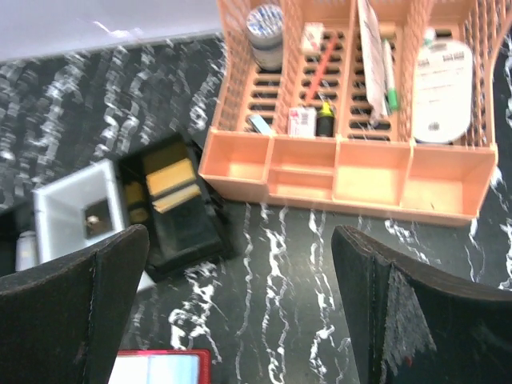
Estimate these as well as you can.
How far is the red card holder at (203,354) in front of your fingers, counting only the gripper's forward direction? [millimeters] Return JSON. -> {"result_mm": 17}
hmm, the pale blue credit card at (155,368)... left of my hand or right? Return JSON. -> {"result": "left"}
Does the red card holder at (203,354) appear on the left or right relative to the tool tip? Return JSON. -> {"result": "left"}
